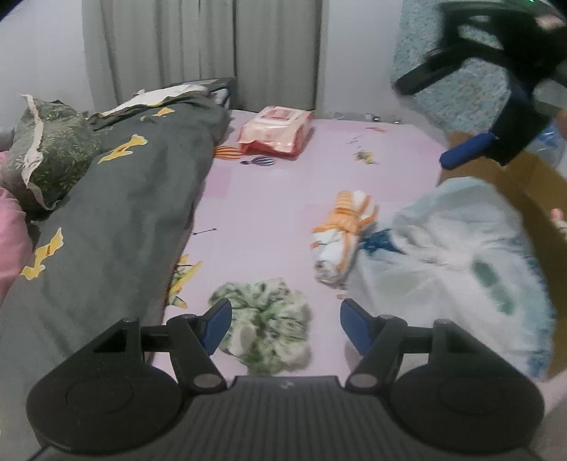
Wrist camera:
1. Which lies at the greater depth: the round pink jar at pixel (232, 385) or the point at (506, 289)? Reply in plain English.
I can't spot any round pink jar.
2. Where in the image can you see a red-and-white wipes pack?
(276, 131)
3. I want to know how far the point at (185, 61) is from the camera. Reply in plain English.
I'd estimate 1845mm.
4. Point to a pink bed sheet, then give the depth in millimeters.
(269, 199), 368mm
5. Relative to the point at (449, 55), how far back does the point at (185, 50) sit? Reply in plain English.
My estimate is 1665mm.
